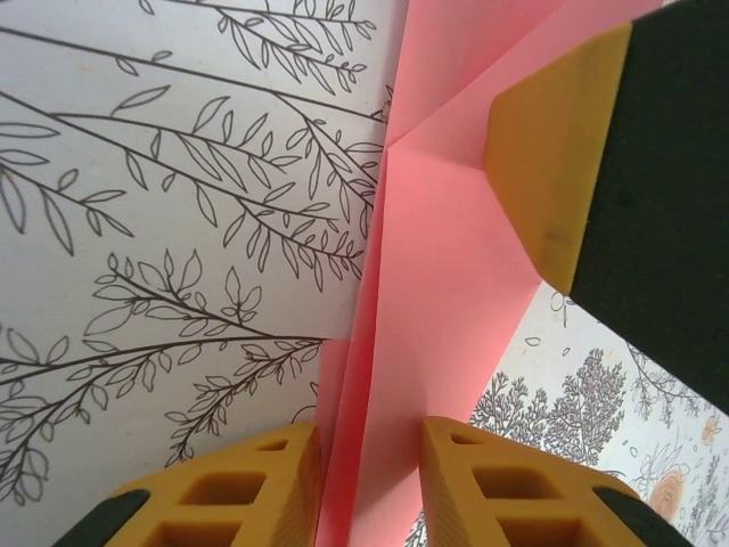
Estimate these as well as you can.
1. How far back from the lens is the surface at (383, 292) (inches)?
approximately 3.6 in
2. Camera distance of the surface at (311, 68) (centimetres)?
approximately 8.1 cm
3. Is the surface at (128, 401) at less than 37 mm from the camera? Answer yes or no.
no
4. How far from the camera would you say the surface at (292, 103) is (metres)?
approximately 0.080 m
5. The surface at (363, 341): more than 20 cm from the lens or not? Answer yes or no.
no
